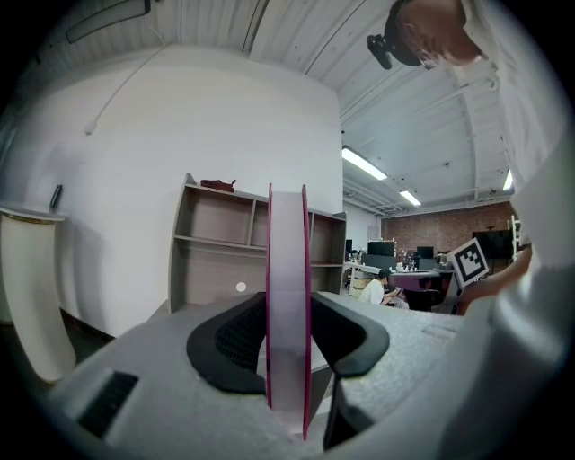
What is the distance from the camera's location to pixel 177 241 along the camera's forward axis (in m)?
0.48

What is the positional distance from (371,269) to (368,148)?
2.28m

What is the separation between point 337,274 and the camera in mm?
798

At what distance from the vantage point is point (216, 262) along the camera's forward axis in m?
0.62

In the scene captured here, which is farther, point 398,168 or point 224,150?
point 398,168

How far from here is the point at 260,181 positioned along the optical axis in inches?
29.29

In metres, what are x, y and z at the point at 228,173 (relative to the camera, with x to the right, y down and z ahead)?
(-0.322, -0.293, 0.677)

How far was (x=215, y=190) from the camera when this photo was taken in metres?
0.52

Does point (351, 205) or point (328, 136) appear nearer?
point (328, 136)

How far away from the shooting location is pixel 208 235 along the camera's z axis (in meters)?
0.61

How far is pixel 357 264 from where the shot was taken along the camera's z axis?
2863 millimetres

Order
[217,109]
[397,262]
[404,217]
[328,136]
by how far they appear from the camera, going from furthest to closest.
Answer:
[404,217] → [397,262] → [328,136] → [217,109]

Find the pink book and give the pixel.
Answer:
(287,297)

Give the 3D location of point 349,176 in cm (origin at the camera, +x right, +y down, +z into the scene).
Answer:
(151.9, -126.7, 308.2)

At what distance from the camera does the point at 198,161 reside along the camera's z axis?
24.05 inches

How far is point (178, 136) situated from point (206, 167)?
0.29 metres

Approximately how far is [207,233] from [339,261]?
30.08 inches

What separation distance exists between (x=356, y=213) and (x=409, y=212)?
6.793ft
